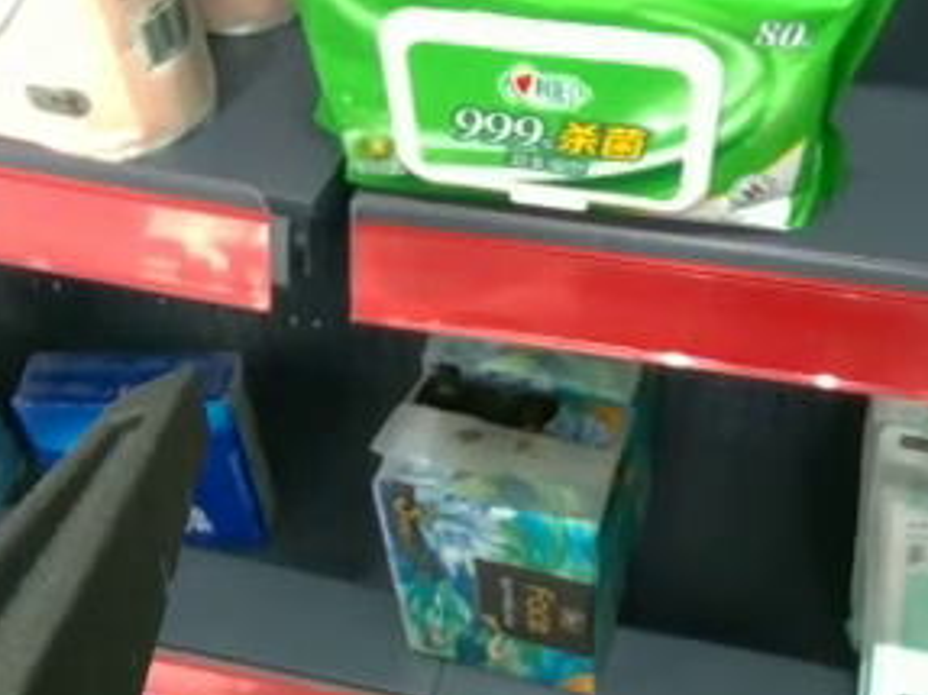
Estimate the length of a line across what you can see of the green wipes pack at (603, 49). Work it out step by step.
True size ≈ 18.6 cm
Edge pixels: (308, 31), (857, 65)
Size in the image = √((857 − 308)² + (65 − 31)²) = 550 px
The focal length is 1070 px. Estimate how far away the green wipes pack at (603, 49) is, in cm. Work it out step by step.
Depth = focal length × true size / size in the image = 1070 × 18.6 / 550 = 36.2 cm
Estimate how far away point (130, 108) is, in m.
0.410
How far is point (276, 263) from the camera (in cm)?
41.5
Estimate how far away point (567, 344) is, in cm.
41.3
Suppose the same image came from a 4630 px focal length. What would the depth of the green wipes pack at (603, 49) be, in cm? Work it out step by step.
Depth = focal length × true size / size in the image = 4630 × 18.6 / 550 = 156.6 cm
